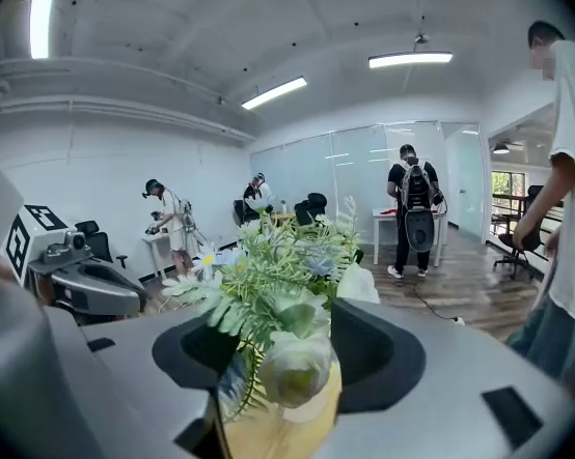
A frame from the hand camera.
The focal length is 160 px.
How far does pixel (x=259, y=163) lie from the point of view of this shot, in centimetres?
I'd estimate 410.4cm.
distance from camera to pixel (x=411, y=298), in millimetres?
Around 1429mm.
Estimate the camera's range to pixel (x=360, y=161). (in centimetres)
Somewhere near 300.8cm.
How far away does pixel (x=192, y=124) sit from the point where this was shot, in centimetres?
Around 247.0cm.
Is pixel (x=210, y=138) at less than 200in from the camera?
yes
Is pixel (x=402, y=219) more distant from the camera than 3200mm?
no
